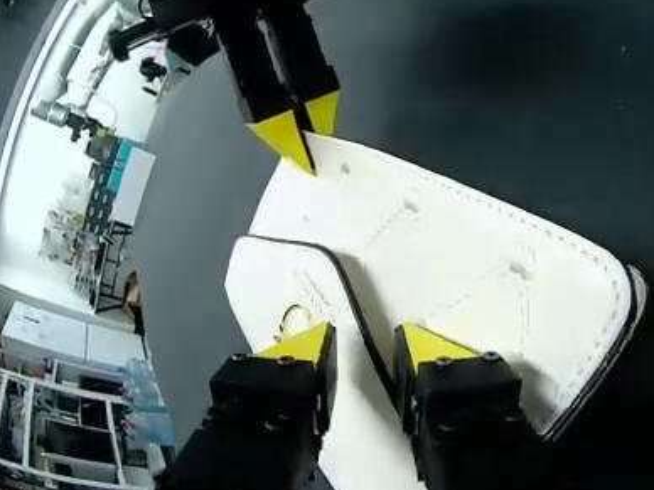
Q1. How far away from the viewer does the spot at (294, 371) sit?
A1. 3.6 in

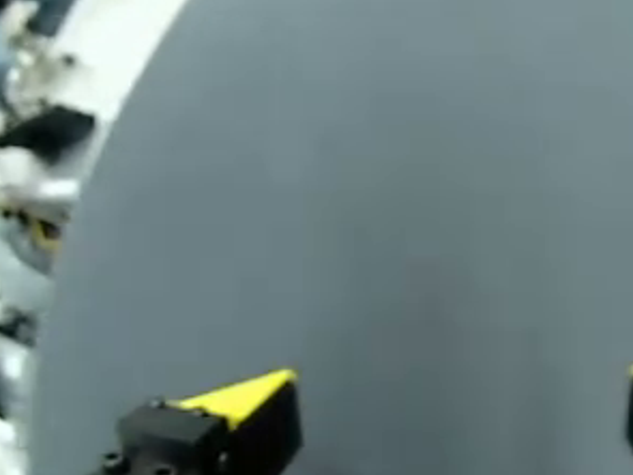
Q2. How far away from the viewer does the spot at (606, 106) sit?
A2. 10.4 in

